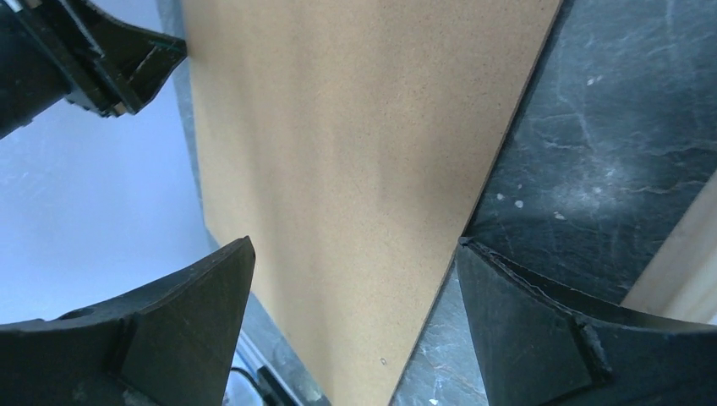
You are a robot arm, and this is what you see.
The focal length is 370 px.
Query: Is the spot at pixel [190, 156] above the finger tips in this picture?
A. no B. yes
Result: B
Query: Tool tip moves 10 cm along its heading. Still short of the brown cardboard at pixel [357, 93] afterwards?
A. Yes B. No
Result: B
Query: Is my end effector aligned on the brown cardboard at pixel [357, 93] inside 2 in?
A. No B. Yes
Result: B
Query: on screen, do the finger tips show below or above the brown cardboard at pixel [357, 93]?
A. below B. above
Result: A
